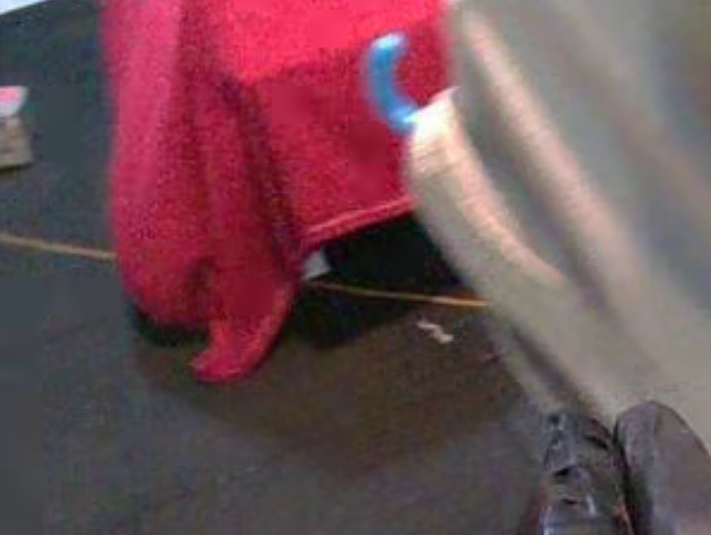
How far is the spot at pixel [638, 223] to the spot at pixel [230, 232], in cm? Roughly 103.8 centimetres.
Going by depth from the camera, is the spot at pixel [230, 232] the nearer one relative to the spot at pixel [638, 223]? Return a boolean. False
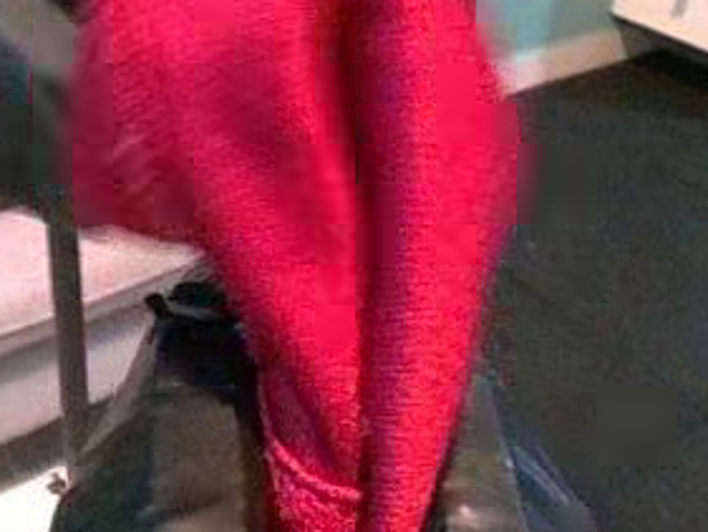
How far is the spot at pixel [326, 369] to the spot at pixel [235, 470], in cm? Roughly 0.9 centimetres.
